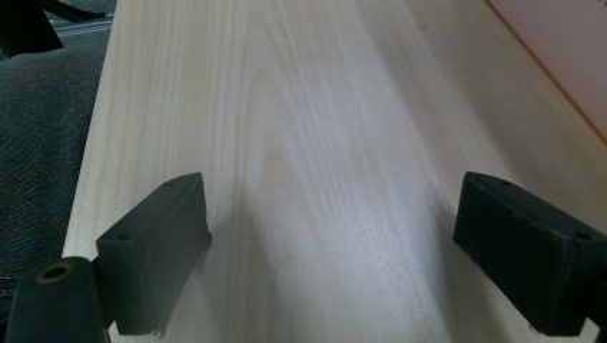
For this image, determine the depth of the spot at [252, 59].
It's about 14.4 cm away.

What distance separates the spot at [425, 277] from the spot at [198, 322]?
Looks like 7.0 cm.

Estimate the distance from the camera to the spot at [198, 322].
Roughly 9.1 cm from the viewpoint.

